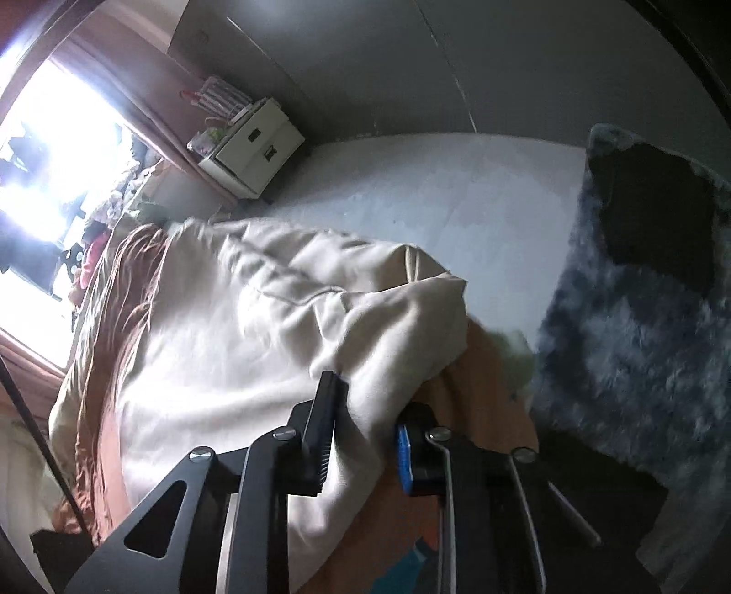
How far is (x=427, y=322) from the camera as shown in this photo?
114mm

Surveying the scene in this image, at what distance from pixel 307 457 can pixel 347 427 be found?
2.8 centimetres

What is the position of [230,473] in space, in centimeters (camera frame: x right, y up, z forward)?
(-3.7, -4.8, 6.6)

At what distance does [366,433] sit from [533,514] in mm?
64

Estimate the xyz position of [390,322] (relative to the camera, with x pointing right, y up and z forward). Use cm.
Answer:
(1.3, -0.7, 11.9)

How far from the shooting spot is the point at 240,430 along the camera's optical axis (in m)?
0.155

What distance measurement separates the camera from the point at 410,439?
0.266 feet

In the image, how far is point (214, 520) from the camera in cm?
5.1

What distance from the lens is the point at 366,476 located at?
9.5 centimetres

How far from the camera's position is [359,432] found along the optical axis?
96mm

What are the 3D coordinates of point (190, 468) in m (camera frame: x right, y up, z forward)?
(-0.048, -0.046, 0.061)

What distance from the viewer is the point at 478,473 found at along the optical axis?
0.197 ft

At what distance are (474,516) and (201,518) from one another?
6.4cm

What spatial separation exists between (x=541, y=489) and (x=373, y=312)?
0.093 metres

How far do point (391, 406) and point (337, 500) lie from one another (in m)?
0.045

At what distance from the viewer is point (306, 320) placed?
0.514ft

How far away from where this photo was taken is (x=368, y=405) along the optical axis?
99 mm
